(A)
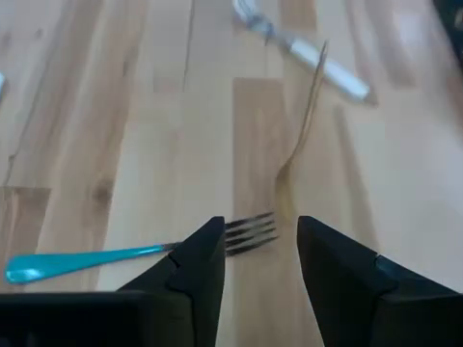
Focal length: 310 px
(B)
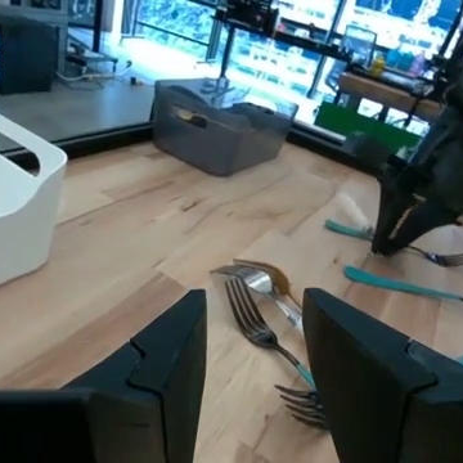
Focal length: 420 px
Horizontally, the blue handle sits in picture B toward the right.
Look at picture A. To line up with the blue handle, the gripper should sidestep left.
